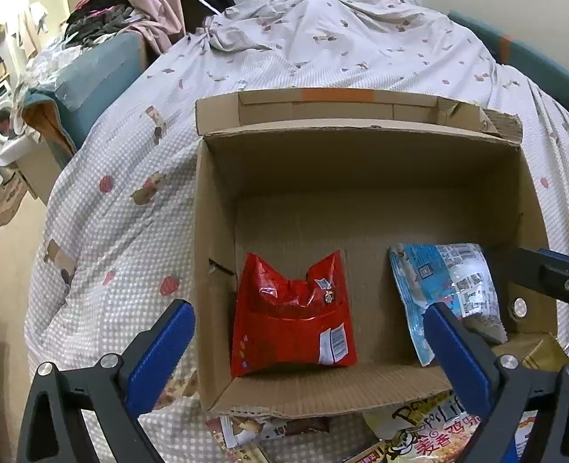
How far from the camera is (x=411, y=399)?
0.131 meters

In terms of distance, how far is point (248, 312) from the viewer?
200 mm

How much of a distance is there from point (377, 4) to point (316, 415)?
143.1cm

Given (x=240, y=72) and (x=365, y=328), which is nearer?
(x=365, y=328)

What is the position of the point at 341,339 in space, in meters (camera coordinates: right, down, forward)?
(0.049, 0.096, 0.223)

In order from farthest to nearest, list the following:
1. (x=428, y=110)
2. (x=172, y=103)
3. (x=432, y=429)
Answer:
1. (x=172, y=103)
2. (x=428, y=110)
3. (x=432, y=429)

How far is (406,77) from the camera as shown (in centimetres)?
51.8

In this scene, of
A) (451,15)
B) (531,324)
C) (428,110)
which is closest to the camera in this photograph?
(531,324)

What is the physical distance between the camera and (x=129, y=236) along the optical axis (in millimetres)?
309

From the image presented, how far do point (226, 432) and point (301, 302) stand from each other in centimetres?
13.1

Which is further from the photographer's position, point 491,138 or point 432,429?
point 491,138

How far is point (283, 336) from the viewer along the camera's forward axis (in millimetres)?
196

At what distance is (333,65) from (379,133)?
0.581m

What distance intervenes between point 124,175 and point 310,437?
392mm

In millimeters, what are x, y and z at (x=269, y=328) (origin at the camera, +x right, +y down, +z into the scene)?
(-13, 74, 197)

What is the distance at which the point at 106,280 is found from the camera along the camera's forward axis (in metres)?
0.276

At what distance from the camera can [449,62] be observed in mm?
593

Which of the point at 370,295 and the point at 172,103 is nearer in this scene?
the point at 370,295

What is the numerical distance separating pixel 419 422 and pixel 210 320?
16.8cm

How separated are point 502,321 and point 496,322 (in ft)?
0.208

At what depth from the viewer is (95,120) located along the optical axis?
34.6 cm

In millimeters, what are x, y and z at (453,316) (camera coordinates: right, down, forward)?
(64, 33, 86)

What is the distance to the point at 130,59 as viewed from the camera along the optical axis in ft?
1.603
